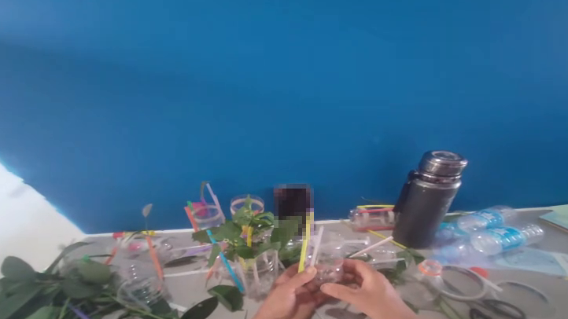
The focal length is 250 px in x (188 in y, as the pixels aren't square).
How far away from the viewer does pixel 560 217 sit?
21.73 inches

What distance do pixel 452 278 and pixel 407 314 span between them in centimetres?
18.7

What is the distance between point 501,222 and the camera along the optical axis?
0.494 metres

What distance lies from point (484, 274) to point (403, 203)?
0.742 ft

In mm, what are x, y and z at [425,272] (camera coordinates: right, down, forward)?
(211, 222, 315)

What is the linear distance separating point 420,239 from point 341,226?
0.181 m

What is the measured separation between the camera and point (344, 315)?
32.2 cm

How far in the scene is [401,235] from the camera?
49.2 centimetres

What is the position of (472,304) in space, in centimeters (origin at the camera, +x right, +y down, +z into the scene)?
(30.9, 31.0, 32.5)

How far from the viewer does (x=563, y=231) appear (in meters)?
0.502

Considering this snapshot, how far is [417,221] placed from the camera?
1.468 ft

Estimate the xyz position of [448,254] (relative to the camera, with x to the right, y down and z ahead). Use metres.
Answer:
(0.326, 0.247, 0.426)

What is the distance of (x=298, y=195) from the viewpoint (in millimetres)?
557

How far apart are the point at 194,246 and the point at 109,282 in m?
0.162

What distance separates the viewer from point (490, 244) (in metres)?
0.435

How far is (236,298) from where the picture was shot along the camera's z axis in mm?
373
